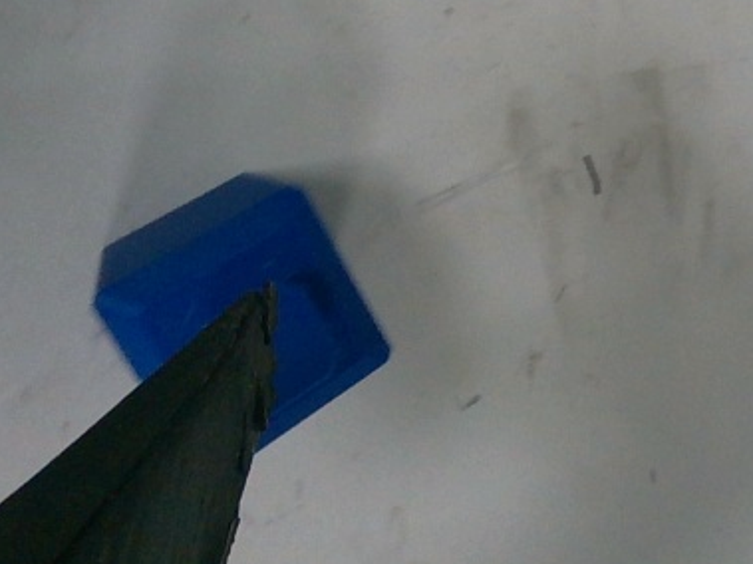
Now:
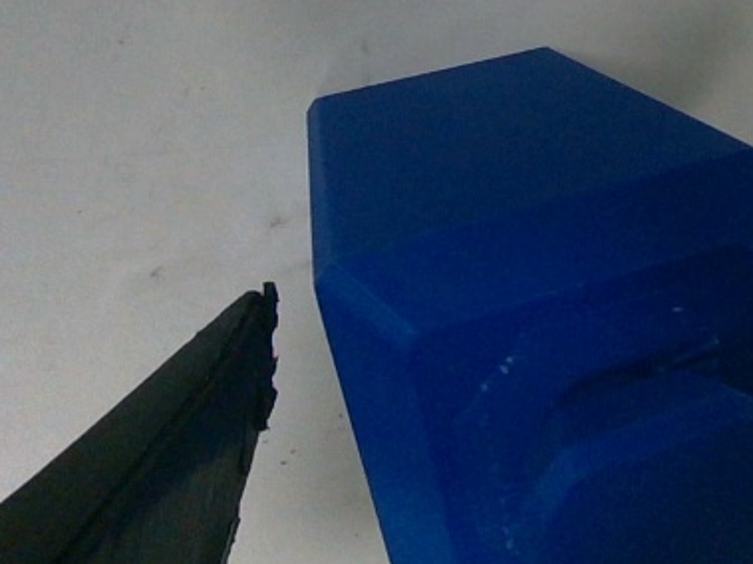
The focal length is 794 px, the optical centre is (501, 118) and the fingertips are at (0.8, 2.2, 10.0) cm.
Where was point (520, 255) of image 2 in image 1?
[190, 265]
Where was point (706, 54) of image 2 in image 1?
[354, 145]
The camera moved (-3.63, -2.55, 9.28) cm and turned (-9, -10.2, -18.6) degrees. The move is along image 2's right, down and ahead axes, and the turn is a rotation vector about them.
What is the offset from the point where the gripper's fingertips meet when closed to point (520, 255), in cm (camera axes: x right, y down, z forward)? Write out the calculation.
Same point in image 1: (190, 265)
Lens distortion: small
Corrected for the turn = (190, 265) rotated by (9, 10.2, 18.6) degrees = (335, 58)
Parallax in y = 58 - 255 = -197 px
Pixels from centre = 58 - 118 = -60 px
Depth = (focal length × move down - pixels from centre × move ahead) / parallax = (794 × (-2.55) - (-60) × 9.28) / (-197) = (-2024.7 - (-556.8)) / (-197) = -1467.9 / (-197) = 7.5 cm
Right of the camera = (x - centre x) × depth / focal length = (520 - 501) × 7.5 / 794 = 0.2 cm
Down from the camera = (y - centre y) × depth / focal length = (255 - 118) × 7.5 / 794 = 1.3 cm
Offset = (right, down, depth) - fingertips = (0.2, 1.3, 7.5) - (0.8, 2.2, 10.0) = (-0.6, -0.9, -2.5) cm
Is that point where the fingertips would close? no
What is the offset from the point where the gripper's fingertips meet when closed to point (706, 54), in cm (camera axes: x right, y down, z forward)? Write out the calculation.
Same point in image 1: (354, 145)
Lens distortion: small
Corrected for the turn = (354, 145) rotated by (9, 10.2, 18.6) degrees = (513, -3)
Parallax in x = 513 - 706 = -193 px
Pixels from centre = 513 - 501 = 12 px
Depth = (focal length × move right - pixels from centre × move ahead) / parallax = (794 × (-3.63) - 12 × 9.28) / (-193) = (-2882.22 - 111.36) / (-193) = -2993.58 / (-193) = 15.5 cm
Right of the camera = (x - centre x) × depth / focal length = (706 - 501) × 15.5 / 794 = 4.0 cm
Down from the camera = (y - centre y) × depth / focal length = (54 - 118) × 15.5 / 794 = -1.2 cm
Offset = (right, down, depth) - fingertips = (4.0, -1.2, 15.5) - (0.8, 2.2, 10.0) = (3.2, -3.4, 5.5) cm
Is that point where the fingertips would close? no
